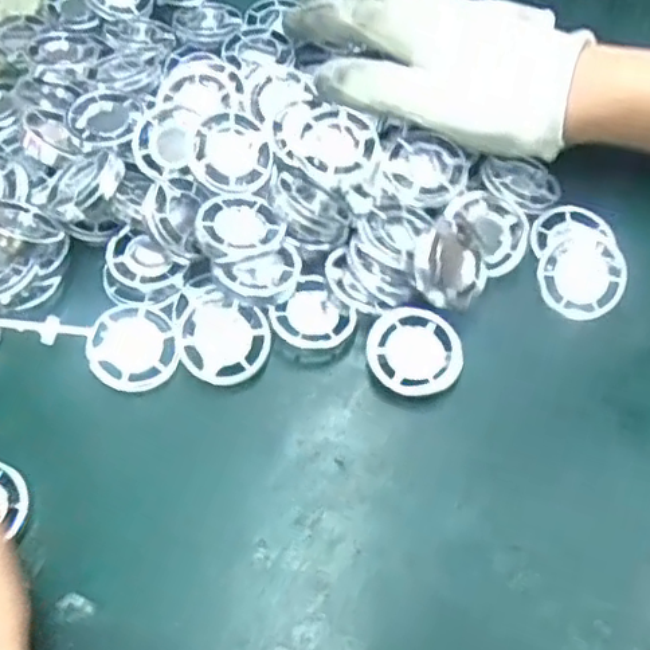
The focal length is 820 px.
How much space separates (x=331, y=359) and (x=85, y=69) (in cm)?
21.0

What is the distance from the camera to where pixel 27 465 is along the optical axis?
33.5cm

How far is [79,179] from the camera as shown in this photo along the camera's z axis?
37.3 centimetres

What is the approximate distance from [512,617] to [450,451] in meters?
0.069

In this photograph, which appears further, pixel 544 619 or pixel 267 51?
pixel 267 51

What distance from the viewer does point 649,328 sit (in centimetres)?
37.2

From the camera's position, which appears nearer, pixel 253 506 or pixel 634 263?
pixel 253 506

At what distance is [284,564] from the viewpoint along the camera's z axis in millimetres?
317

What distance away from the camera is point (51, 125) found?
40.0 cm

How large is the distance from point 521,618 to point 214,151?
0.777 feet

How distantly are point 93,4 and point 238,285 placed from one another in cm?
22.7

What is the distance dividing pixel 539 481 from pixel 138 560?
0.166 m

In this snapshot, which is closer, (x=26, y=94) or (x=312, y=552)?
(x=312, y=552)

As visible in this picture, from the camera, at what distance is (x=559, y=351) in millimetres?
366

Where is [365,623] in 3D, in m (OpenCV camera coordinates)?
(0.016, 0.113, 0.307)

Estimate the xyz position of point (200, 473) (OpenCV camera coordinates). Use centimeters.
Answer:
(-5.2, 6.2, 33.7)

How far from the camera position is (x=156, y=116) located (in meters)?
0.396

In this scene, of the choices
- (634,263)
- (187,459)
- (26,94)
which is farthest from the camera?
(26,94)

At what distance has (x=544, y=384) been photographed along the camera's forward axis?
0.360 meters

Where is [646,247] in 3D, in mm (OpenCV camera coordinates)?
(152, -36, 394)

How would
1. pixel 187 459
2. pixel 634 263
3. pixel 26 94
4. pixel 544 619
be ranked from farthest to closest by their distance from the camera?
pixel 26 94
pixel 634 263
pixel 187 459
pixel 544 619

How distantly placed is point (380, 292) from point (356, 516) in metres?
0.098

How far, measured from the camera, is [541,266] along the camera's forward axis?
37.6cm
